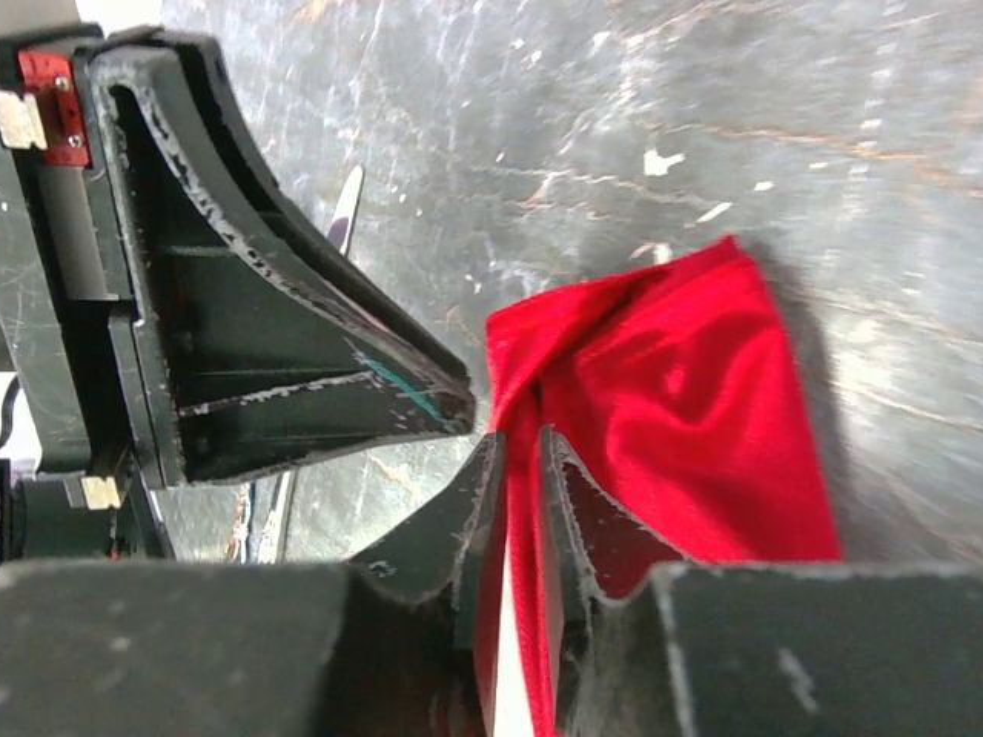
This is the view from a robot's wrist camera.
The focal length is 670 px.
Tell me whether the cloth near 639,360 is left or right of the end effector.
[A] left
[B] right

[B]

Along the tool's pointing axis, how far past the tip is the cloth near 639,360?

19mm

